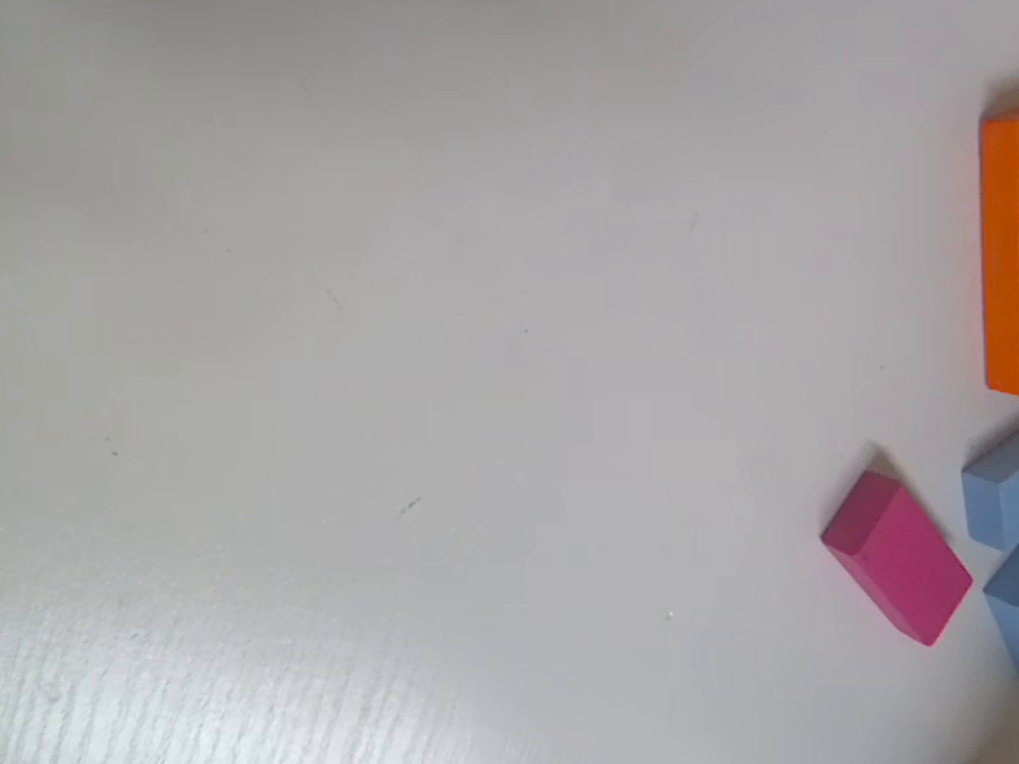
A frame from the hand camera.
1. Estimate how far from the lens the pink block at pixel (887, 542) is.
In this image, the depth of the pink block at pixel (887, 542) is roughly 285 mm.
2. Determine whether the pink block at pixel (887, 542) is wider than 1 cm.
yes
